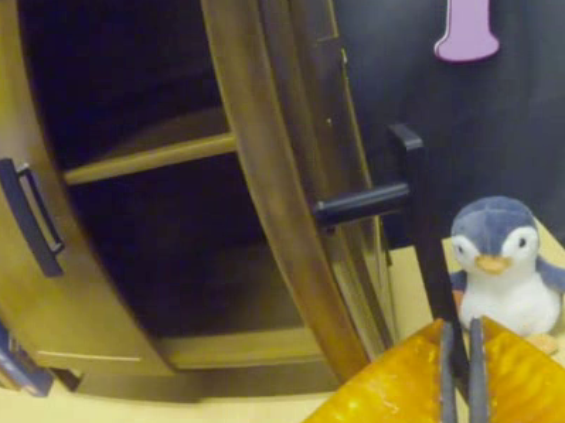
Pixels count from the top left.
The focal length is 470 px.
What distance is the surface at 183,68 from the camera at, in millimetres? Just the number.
693
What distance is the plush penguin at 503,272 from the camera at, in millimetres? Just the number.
450
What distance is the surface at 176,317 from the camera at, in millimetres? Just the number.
662
